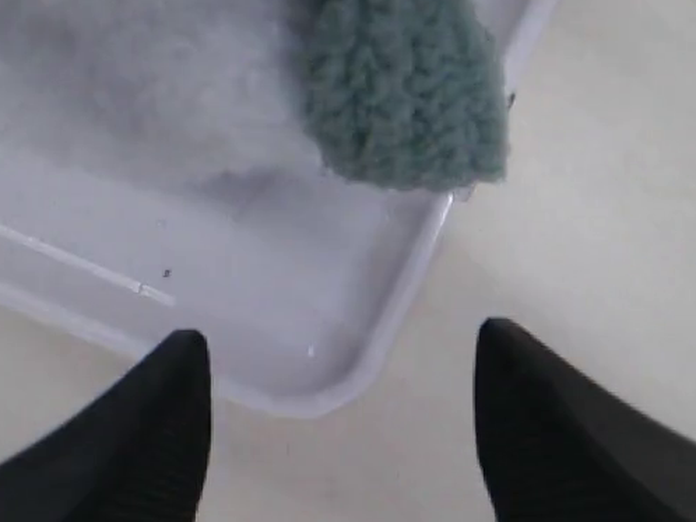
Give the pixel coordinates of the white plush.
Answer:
(108, 45)

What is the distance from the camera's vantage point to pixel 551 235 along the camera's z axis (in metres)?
0.234

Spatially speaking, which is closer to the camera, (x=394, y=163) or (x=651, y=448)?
(x=651, y=448)

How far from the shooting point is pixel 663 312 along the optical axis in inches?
9.56

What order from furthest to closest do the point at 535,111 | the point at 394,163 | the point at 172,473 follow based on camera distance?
the point at 535,111, the point at 394,163, the point at 172,473

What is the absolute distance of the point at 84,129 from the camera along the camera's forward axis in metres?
0.211

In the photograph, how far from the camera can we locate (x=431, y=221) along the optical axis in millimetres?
228

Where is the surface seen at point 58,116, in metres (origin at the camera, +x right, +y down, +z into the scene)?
(-0.091, -0.045, 0.210)

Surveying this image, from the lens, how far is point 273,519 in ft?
0.812

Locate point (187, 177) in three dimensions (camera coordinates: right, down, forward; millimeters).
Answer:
(-51, -27, 218)

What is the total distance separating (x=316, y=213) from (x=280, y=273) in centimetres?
2.3

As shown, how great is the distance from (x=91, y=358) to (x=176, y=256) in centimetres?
4.5

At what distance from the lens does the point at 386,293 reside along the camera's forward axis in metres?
0.232

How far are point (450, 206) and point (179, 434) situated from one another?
14.7cm

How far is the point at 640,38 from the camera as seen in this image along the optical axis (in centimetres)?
22.1

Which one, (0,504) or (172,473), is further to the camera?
(172,473)

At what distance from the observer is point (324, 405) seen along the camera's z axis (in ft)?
0.784

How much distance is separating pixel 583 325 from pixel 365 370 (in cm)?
7.6
